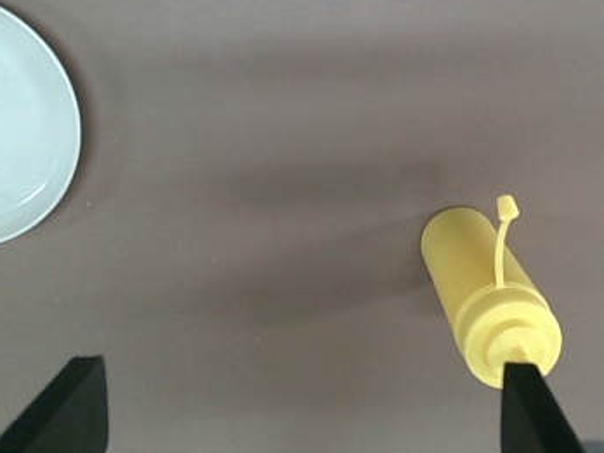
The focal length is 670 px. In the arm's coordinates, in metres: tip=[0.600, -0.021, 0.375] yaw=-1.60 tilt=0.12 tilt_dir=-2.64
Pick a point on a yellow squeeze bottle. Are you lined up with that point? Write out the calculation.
Yellow squeeze bottle: pixel (502, 323)
Where the gripper would land: (307, 104)
Offset right in the image ≈ 0.113 m
Offset up in the image ≈ -0.109 m
Image right, in the arm's axes = (cos(yaw), sin(yaw)) = (cos(-1.60), sin(-1.60)) = (-0.029, -1.000)
Image up, in the arm's axes = (-sin(yaw), cos(yaw)) = (1.000, -0.029)
Move = offset right * image right + offset up * image up = 0.113 * (-0.029, -1.000) + (-0.109) * (1.000, -0.029) = (-0.112, -0.110) m
Target = tip + move = (0.600, -0.021) + (-0.112, -0.110) = (0.488, -0.131) m
Length of the move = sqrt((-0.112)^2 + (-0.110)^2) = 0.157 m
Lined up (within 0.02 m)? 0.157 >= 0.02, so no
